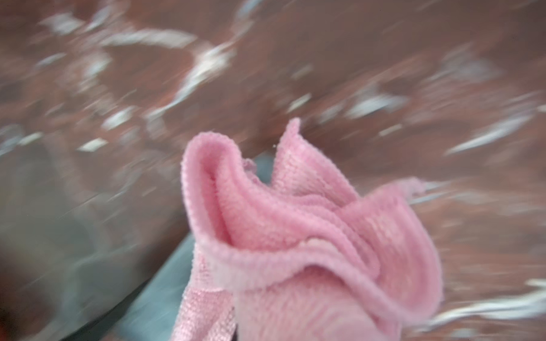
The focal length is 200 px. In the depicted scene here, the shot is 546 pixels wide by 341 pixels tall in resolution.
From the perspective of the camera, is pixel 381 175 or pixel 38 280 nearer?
pixel 381 175

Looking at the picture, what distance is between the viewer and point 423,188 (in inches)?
4.65

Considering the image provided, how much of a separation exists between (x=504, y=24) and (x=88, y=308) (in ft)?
1.153

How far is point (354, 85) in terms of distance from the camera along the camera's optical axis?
0.110m

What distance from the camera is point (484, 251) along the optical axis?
0.125 meters

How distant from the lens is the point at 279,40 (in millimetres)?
109

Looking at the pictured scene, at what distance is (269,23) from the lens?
107mm

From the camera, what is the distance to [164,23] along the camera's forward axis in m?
0.114

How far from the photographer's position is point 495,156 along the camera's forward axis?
4.33 inches

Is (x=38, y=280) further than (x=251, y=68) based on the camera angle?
Yes

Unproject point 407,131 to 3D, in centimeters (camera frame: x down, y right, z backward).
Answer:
(-2.0, 7.4, -11.2)

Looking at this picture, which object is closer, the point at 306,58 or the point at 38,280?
the point at 306,58

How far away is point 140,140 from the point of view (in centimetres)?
13.6

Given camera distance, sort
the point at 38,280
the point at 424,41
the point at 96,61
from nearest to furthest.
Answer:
the point at 424,41, the point at 96,61, the point at 38,280

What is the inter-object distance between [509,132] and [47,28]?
0.883 ft

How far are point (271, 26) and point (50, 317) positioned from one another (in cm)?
32.0

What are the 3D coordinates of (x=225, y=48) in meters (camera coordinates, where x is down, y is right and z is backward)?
(-0.063, -0.027, -0.113)

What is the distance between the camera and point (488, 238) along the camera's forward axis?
4.83 inches

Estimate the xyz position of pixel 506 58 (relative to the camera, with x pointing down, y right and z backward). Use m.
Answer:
(-0.050, 0.112, -0.098)

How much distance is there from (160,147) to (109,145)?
3.9 cm

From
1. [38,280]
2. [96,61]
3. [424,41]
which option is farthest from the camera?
[38,280]

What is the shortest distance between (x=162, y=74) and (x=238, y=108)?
0.050 metres

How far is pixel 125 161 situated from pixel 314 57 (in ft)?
0.456
